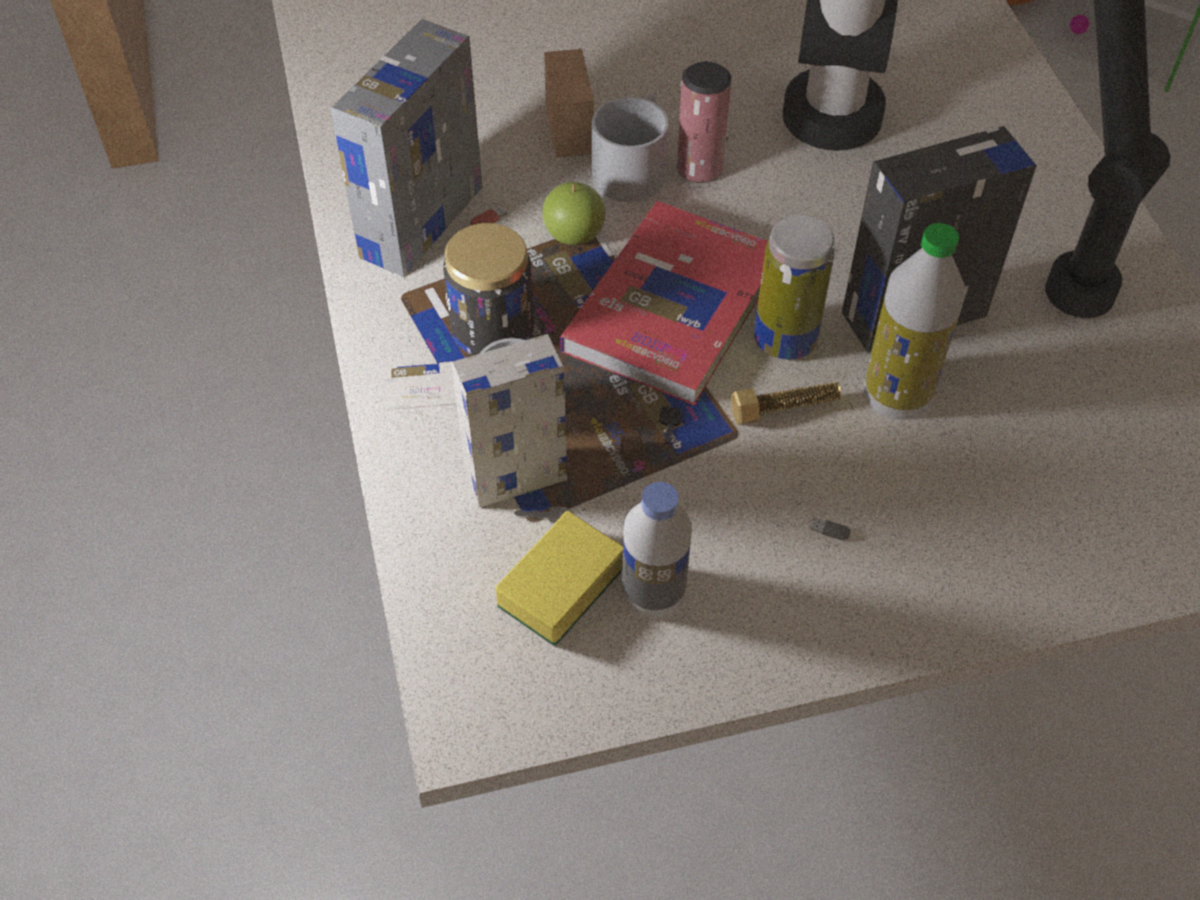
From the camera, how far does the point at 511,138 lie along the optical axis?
1.649 metres

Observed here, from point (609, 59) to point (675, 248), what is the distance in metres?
0.352

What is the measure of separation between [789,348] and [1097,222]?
0.326m

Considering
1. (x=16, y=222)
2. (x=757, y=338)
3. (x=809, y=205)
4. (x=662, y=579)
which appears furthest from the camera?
(x=16, y=222)

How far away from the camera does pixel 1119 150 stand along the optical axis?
1331 millimetres

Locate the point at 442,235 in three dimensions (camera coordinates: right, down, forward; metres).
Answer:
(-0.173, -0.235, 1.556)

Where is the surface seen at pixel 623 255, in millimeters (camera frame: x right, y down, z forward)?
(25, -206, 1504)

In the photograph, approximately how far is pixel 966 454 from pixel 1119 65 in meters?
0.382

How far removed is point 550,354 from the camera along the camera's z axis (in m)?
1.231

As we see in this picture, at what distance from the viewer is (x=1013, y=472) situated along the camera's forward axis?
4.491ft

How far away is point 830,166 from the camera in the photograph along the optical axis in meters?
1.623

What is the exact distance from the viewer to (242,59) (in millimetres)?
2930

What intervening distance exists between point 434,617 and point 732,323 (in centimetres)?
43.5

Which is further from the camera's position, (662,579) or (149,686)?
(149,686)

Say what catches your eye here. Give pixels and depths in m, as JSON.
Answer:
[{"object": "USB stick", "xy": [489, 216], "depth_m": 1.563}, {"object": "box", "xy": [944, 192], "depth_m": 1.297}]

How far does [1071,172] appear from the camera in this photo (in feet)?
5.308

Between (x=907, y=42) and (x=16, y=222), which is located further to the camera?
(x=16, y=222)

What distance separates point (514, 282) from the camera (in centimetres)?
137.8
